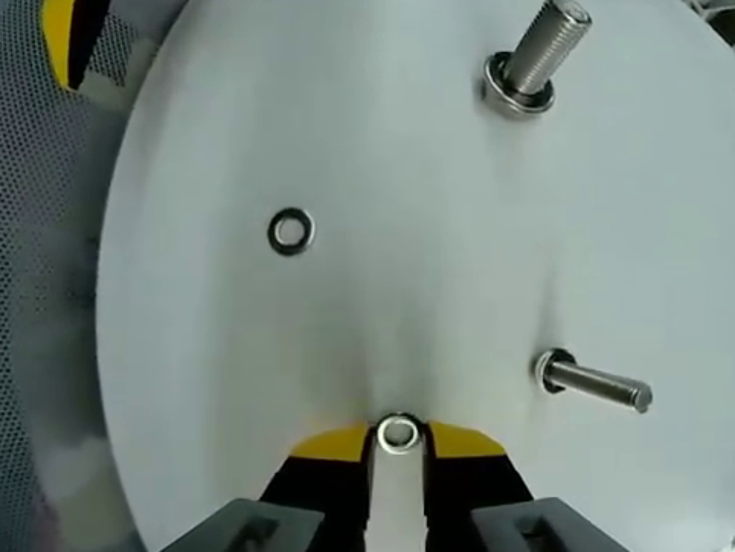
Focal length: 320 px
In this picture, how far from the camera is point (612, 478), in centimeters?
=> 11.7 cm
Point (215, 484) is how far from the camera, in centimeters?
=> 11.7 cm
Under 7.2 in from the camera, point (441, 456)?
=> yep
